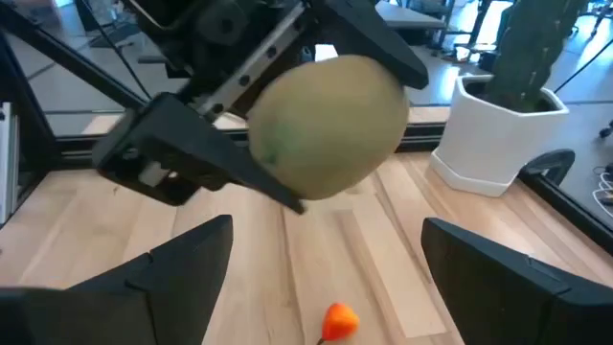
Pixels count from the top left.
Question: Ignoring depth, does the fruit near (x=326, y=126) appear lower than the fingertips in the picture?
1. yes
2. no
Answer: 2.

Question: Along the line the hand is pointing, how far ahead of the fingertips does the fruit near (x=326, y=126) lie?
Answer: 0.006 m

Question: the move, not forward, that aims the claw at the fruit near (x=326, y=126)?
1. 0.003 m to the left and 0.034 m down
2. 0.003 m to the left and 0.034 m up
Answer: 2.

